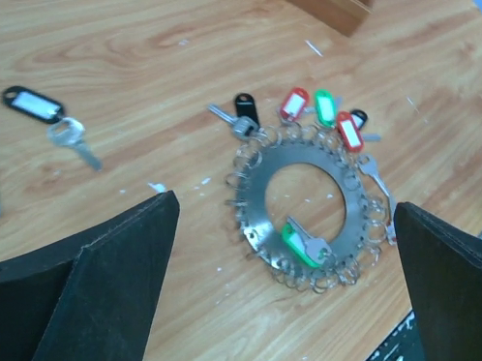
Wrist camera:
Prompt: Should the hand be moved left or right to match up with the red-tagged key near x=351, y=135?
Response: right

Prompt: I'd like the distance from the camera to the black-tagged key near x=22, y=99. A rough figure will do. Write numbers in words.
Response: thirty centimetres

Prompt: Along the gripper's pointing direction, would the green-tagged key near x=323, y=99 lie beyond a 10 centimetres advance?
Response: yes

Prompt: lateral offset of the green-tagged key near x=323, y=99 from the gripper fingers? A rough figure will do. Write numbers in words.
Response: right by four centimetres

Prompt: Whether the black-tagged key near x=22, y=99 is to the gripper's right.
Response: no

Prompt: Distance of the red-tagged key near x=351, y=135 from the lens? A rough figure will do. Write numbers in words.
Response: forty-one centimetres

